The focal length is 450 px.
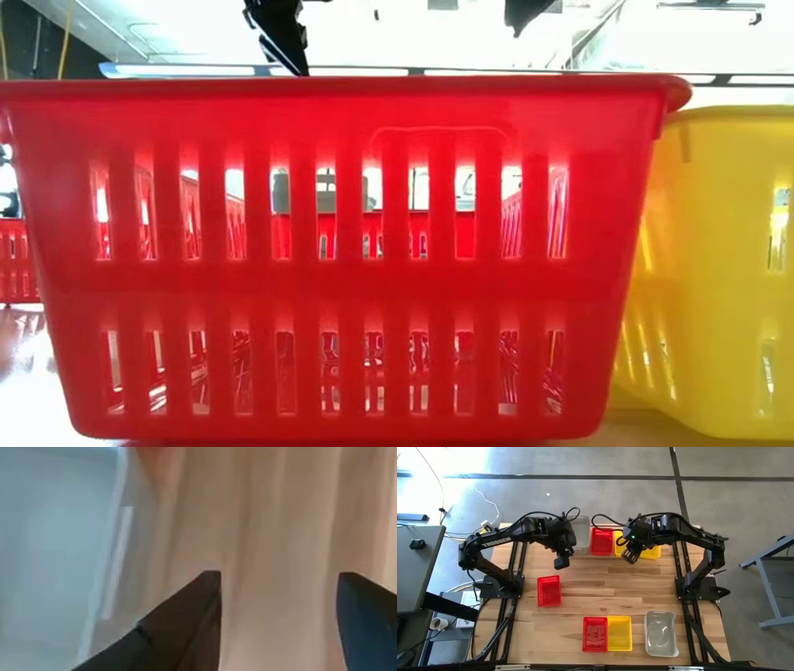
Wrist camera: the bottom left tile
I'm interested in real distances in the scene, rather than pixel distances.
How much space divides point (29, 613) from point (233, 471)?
0.610ft

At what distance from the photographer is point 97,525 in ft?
1.104

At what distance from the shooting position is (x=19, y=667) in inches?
12.04

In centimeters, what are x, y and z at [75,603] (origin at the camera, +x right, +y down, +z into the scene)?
(-8.7, 3.2, 33.8)

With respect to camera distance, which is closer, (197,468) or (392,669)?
(392,669)

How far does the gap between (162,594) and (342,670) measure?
0.152 meters

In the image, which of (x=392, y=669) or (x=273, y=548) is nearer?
(x=392, y=669)

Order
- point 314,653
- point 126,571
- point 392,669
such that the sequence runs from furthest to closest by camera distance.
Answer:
point 314,653 > point 126,571 > point 392,669

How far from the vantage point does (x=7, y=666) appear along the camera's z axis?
30.4 centimetres

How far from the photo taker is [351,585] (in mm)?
94

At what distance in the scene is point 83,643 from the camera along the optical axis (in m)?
0.222

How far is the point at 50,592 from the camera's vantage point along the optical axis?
1.115 feet

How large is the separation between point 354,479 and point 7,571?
27.3 centimetres

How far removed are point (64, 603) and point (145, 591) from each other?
6.1 cm

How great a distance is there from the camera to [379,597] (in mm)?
87

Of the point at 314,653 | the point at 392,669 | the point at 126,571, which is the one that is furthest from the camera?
the point at 314,653

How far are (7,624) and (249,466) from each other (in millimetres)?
215

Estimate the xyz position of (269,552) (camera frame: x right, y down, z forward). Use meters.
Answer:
(0.057, -0.005, 0.355)

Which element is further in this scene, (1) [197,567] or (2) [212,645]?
(1) [197,567]

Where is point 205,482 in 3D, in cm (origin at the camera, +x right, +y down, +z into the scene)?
(0.6, -6.3, 36.4)

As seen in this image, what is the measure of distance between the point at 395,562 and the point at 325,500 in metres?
0.073

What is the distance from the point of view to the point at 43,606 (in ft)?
1.115

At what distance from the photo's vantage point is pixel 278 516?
1.163 feet
